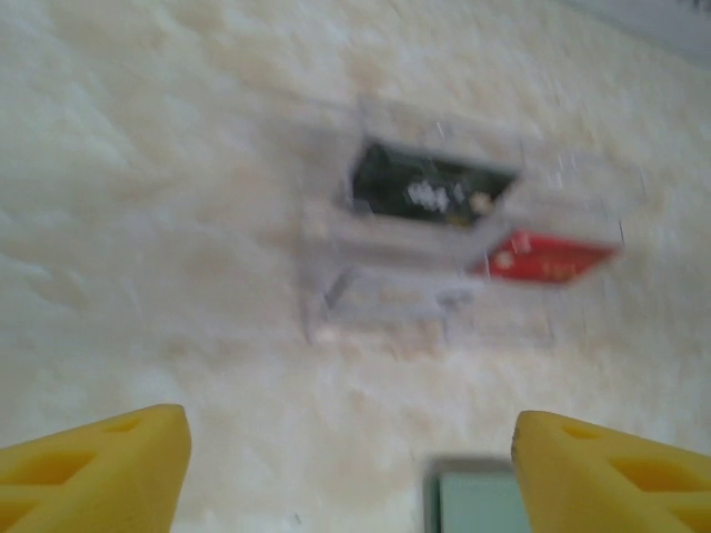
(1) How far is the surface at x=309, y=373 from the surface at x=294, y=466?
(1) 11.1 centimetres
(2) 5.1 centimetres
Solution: 2
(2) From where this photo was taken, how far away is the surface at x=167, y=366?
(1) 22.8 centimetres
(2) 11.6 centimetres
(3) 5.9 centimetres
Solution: 1
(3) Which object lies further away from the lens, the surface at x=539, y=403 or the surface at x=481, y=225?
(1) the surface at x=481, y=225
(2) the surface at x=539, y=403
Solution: 2
